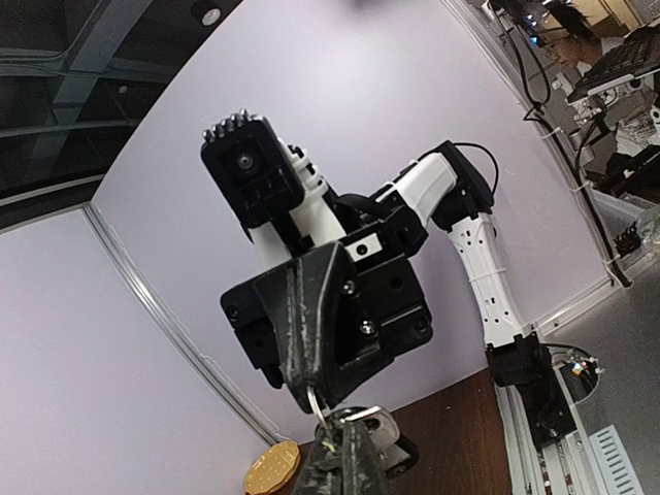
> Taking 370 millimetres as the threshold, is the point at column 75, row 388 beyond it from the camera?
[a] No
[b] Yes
b
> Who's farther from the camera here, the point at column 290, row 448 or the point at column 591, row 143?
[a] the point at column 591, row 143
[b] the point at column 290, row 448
b
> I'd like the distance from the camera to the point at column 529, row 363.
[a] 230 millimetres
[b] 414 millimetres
b
